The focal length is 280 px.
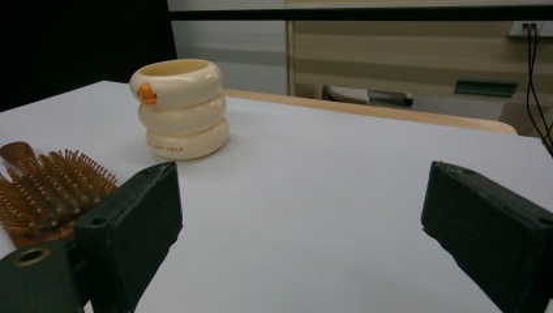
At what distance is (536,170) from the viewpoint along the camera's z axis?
11.29 inches

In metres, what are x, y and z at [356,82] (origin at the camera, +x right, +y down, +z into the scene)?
(0.414, -0.375, 1.448)

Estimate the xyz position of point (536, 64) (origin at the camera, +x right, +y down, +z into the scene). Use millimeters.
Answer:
(998, -350, 1079)

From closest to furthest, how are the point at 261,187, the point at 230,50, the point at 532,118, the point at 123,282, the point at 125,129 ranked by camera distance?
1. the point at 123,282
2. the point at 261,187
3. the point at 125,129
4. the point at 532,118
5. the point at 230,50

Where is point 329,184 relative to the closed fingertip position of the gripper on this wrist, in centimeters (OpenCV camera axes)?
(4.5, 2.2, 17.2)

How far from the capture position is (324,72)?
4.876ft

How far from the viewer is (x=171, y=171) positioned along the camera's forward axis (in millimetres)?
90

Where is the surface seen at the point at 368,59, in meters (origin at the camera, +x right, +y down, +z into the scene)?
(0.445, -0.465, 1.359)

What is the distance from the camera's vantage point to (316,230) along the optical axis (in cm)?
23.2

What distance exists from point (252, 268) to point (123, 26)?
1608 millimetres

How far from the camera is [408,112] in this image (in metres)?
0.479

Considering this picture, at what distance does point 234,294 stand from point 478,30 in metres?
1.377

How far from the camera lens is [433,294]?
0.180m

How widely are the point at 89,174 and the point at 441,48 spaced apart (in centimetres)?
137.6

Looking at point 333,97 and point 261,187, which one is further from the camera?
point 333,97

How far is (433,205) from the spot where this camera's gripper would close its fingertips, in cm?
4.8

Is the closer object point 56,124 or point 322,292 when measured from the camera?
point 322,292

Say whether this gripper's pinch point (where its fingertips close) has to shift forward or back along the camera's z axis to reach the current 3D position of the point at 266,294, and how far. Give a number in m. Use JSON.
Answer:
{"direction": "forward", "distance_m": 0.074}

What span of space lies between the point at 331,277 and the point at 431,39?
4.332 ft

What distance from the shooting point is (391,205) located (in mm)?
253

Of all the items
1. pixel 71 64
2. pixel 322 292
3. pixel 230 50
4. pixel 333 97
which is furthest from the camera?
pixel 333 97

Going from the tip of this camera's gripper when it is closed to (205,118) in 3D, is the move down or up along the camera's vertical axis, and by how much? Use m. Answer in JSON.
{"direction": "up", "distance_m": 0.049}

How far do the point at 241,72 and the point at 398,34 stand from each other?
83.7 centimetres

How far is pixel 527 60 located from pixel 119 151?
4.695 feet

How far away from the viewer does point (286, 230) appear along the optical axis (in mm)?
234

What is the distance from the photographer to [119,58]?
151.3 centimetres

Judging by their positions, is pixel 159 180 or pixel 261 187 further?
pixel 261 187
